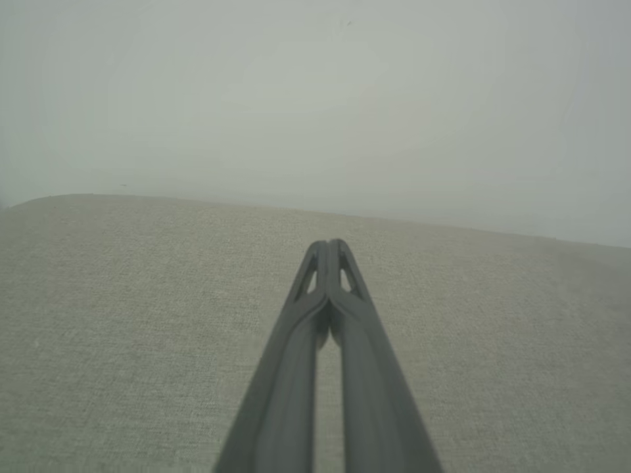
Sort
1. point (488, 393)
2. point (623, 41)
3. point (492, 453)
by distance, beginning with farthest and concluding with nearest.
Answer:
point (623, 41), point (488, 393), point (492, 453)

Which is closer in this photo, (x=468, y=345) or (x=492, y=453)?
(x=492, y=453)

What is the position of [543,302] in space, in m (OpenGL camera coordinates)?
(0.236, -0.069, -0.312)

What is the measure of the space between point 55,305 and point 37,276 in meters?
0.05

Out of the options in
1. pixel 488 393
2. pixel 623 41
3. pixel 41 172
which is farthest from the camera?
pixel 41 172

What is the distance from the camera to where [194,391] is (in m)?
0.21

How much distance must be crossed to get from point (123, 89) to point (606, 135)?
87.4cm

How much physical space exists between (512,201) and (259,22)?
0.57 meters

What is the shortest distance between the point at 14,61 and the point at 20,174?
8.18 inches

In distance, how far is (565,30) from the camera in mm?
464

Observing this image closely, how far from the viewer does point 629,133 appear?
54.2cm

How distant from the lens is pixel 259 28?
1.603 feet

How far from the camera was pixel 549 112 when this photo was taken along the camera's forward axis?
531 millimetres

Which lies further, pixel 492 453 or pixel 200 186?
pixel 200 186

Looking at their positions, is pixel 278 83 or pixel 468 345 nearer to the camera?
pixel 468 345

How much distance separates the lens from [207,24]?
0.49 m

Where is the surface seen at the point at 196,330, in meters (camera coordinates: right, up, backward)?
(-0.088, -0.070, -0.250)

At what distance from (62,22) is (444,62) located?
60.3 centimetres

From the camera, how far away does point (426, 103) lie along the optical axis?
1.751 ft

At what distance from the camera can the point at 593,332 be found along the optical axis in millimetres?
280

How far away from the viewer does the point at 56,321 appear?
0.818 feet

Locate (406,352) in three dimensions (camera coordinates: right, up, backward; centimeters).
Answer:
(7.1, -9.0, -24.7)

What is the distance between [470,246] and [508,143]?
291 millimetres
